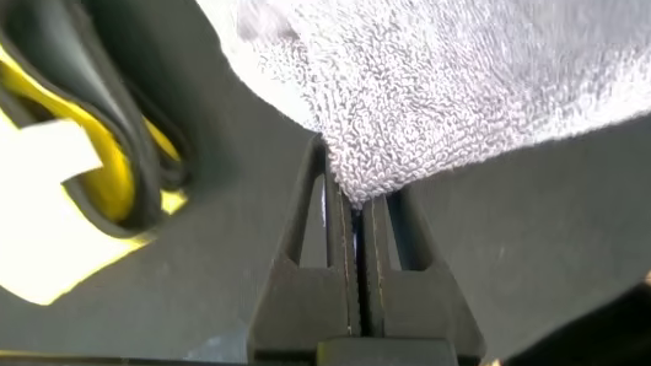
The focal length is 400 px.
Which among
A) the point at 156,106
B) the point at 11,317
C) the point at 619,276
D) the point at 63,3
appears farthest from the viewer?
the point at 11,317

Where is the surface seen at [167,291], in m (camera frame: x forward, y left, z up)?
(0.267, 0.108, -0.075)

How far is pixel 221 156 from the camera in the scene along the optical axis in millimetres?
233

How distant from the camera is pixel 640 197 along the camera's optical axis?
23.3 cm

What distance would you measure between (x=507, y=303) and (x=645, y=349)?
129mm

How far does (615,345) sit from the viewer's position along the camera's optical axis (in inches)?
11.69

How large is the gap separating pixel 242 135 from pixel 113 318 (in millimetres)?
168

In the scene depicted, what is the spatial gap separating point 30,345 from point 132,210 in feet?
0.63

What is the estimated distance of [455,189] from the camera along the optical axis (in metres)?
0.24

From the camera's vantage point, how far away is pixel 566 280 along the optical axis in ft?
0.83

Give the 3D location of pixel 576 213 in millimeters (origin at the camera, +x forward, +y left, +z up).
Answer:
(238, -148, -18)

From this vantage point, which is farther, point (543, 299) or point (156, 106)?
point (543, 299)

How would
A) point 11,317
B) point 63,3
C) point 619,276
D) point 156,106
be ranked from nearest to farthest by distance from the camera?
point 63,3 < point 156,106 < point 619,276 < point 11,317

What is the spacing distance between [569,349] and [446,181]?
17.3 centimetres

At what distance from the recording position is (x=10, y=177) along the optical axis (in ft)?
0.61

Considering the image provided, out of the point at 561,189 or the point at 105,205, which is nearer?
the point at 105,205

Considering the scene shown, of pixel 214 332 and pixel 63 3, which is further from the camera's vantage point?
pixel 214 332

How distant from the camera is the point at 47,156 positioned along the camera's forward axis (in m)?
0.17

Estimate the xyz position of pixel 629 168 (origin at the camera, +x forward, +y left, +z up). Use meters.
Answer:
(0.228, -0.171, 0.008)

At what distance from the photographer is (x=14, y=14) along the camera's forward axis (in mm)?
164

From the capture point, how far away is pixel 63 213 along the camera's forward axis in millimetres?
183

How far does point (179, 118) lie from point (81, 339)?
0.618 feet

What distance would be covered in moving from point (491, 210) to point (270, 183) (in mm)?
133
